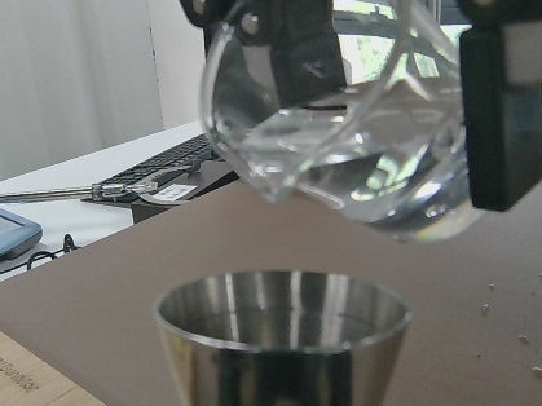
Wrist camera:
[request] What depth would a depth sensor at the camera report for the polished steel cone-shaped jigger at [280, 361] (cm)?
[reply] 12.9
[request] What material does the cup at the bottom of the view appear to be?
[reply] It appears to be made of shiny metal, probably stainless steel.
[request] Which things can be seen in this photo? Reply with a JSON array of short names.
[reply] ["clear container with liquid", "black gripper", "metal cup", "keyboard", "adjustable wrench", "brown tabletop", "wooden board", "black cable", "window"]
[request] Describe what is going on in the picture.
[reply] A black gripper holds a tilted clear container of liquid above an open metal cup on a brown tabletop, with a keyboard and a wrench in the background.
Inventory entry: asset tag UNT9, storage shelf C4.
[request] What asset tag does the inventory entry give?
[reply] The asset tag is UNT9.
